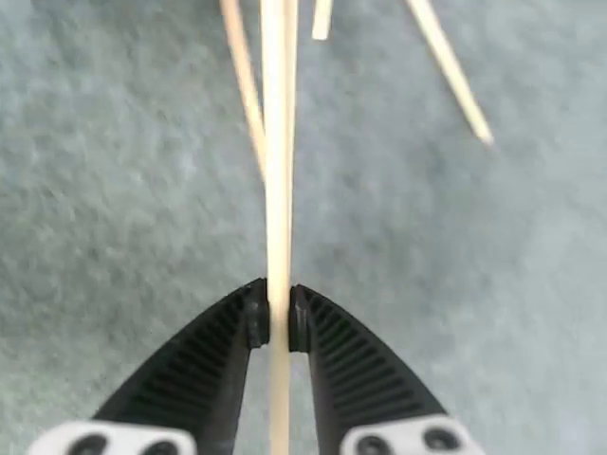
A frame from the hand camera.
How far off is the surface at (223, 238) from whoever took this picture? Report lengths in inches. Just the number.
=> 9.2
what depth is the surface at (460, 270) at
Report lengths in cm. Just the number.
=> 32.2
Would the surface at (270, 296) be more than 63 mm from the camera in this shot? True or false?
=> True
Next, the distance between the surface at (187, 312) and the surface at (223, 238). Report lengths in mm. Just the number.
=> 51
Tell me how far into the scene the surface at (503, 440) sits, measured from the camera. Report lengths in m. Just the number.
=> 0.486
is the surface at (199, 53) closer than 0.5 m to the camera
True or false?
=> True
